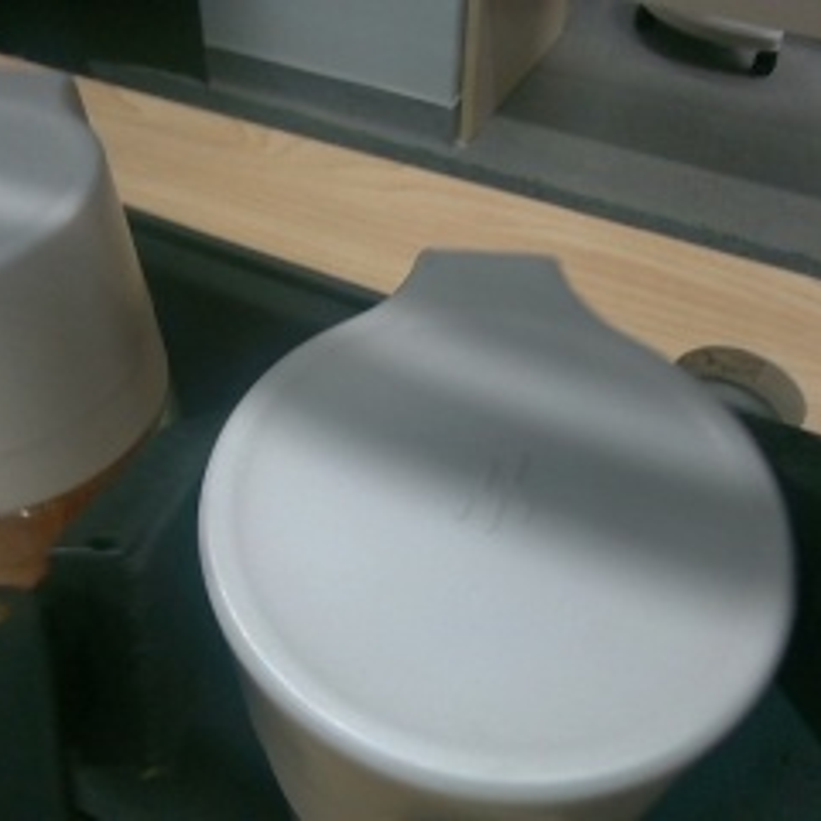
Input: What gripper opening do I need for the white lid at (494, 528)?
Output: Around 6.1 cm across.
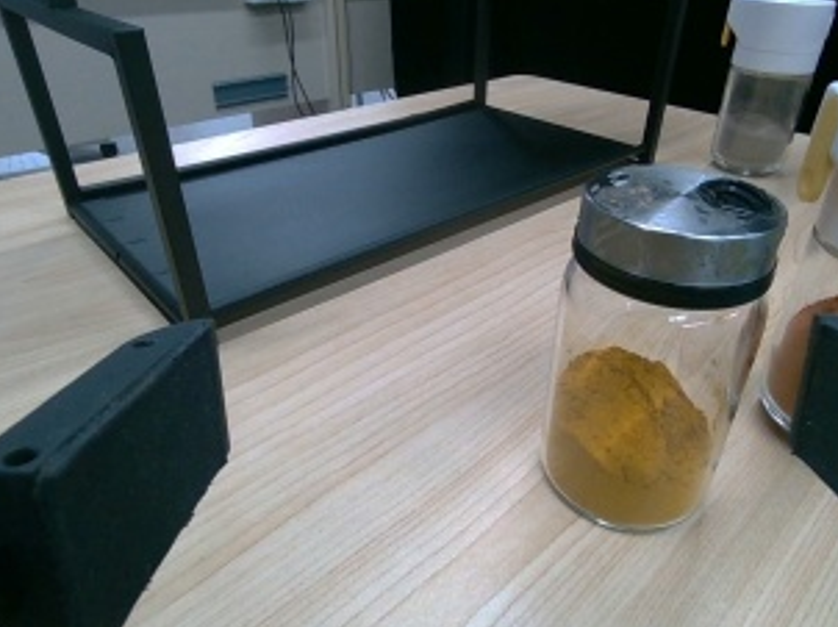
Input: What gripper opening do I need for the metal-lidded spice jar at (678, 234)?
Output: Around 5.9 cm across.
